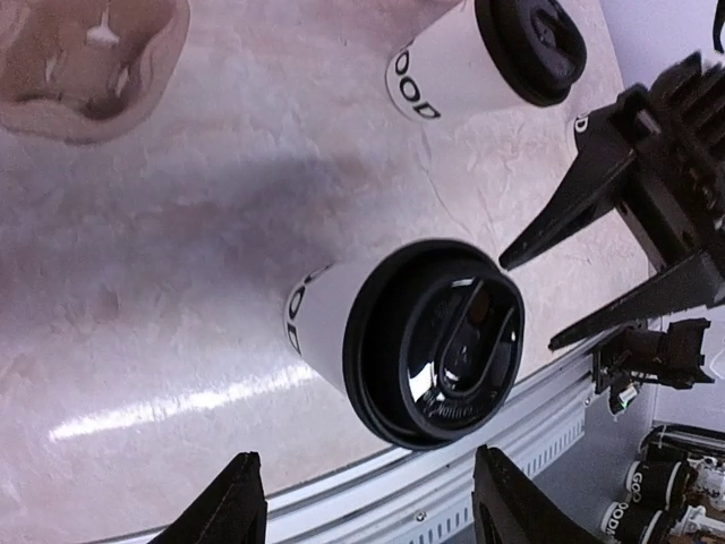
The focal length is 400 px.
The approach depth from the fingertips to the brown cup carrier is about 14.0 centimeters.
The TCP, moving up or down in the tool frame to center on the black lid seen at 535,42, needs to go 12.0 centimeters up.
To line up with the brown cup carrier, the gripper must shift left.
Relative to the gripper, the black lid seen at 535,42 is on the right.
